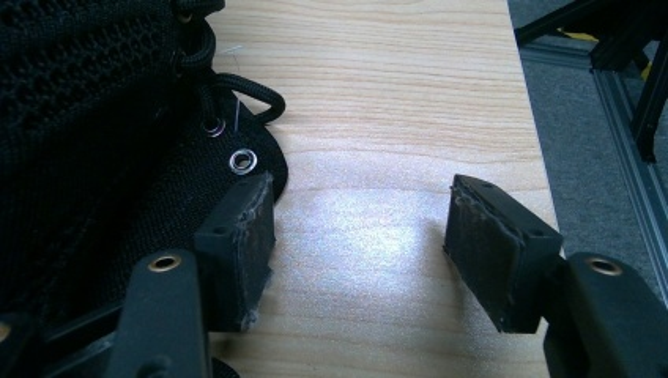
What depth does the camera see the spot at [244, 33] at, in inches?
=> Somewhere near 6.2 in.
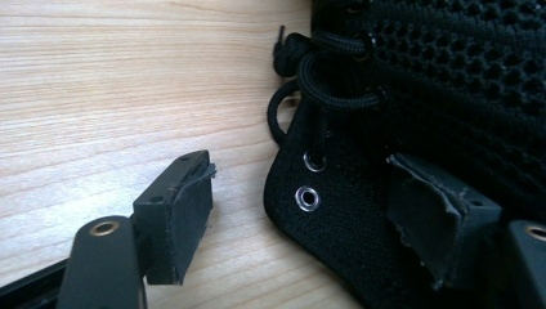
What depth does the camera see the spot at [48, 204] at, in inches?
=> Somewhere near 4.0 in.
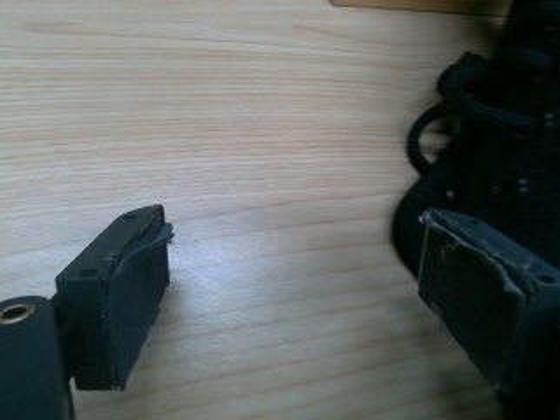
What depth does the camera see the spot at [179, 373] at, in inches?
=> Somewhere near 4.0 in.
